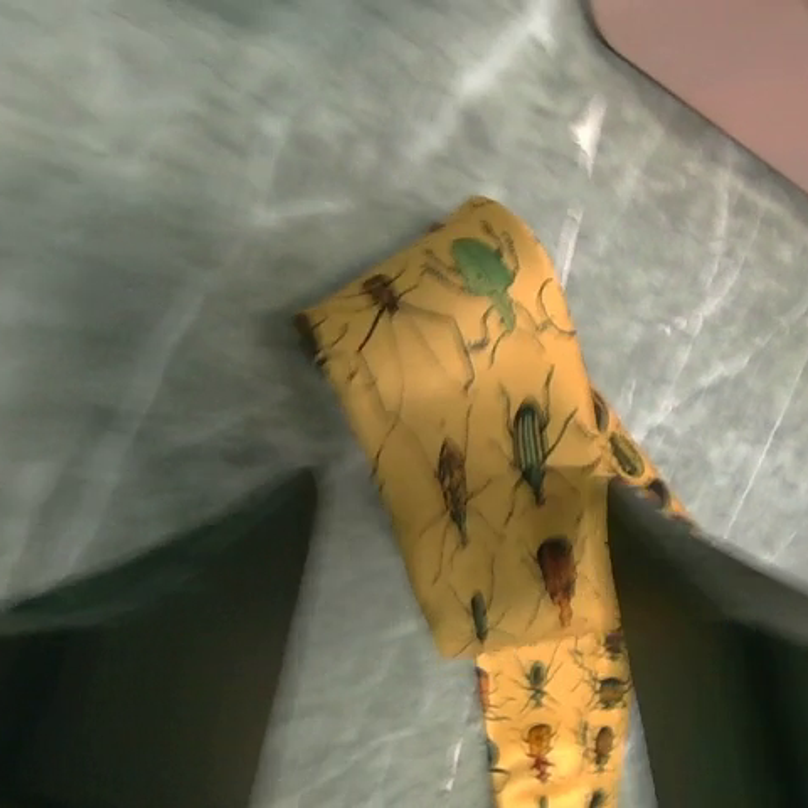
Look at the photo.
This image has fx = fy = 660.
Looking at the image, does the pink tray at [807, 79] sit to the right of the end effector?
yep

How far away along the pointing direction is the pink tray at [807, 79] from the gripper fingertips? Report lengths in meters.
roughly 0.124 meters

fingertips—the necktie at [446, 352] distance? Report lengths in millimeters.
roughly 31 millimeters

